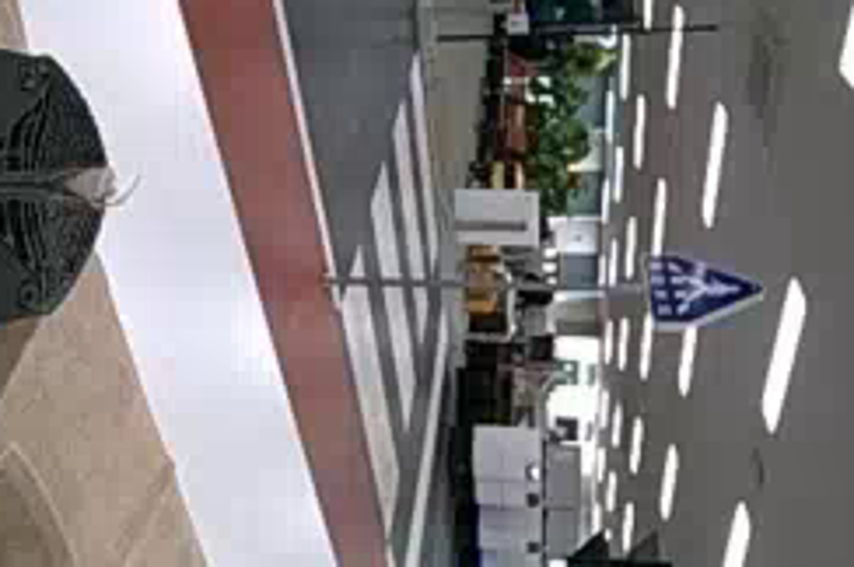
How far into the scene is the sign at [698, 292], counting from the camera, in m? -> 3.359 meters.
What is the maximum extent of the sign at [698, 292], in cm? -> 47.3 centimeters.
